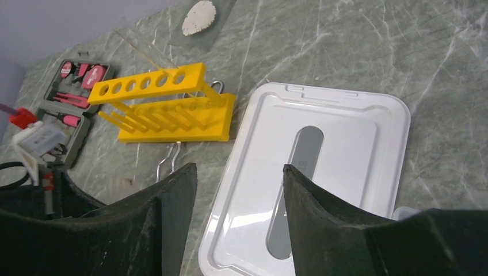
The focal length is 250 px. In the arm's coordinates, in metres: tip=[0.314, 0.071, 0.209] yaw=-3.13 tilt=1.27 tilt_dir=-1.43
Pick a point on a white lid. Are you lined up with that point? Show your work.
White lid: pixel (345, 149)
Where the gripper would land if lowered straight down: (307, 203)
Gap right in the picture ≈ 0.056 m
Gap up in the picture ≈ 0.059 m
Picture right, in the arm's axes = (cos(yaw), sin(yaw)) = (cos(-3.13), sin(-3.13)) = (-1.000, -0.012)
Picture up, in the arm's axes = (-sin(yaw), cos(yaw)) = (0.012, -1.000)
Move = gap right * picture right + gap up * picture up = 0.056 * (-1.000, -0.012) + 0.059 * (0.012, -1.000) = (-0.055, -0.060) m
Goal = tip + move = (0.314, 0.071) + (-0.055, -0.060) = (0.259, 0.011) m
Distance to move = sqrt((-0.055)^2 + (-0.060)^2) = 0.081 m
Lined up (within 0.02 m)? 0.081 >= 0.02, so no
